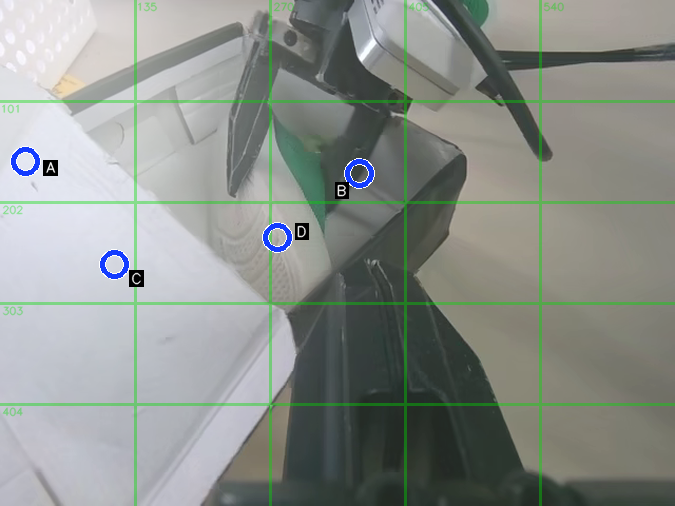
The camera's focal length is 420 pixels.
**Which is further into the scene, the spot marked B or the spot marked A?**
The spot marked B

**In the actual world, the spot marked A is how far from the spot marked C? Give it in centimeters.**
4.8cm

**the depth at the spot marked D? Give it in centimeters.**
16.5cm

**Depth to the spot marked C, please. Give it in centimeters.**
11.5cm

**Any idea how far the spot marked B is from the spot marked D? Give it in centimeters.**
5.0cm

